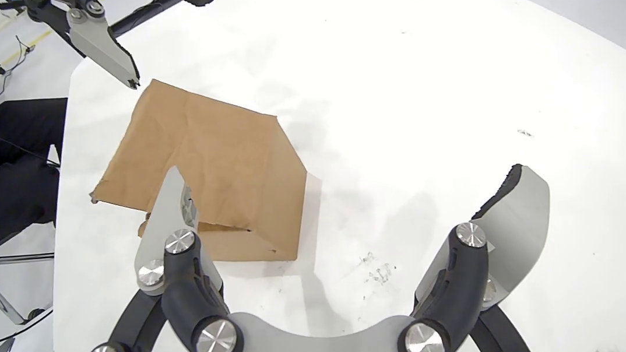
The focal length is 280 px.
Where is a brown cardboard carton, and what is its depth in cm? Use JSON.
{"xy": [244, 173], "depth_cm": 16.8}
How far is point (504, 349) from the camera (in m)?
0.069
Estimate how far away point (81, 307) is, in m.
0.245
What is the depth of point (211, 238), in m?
0.172
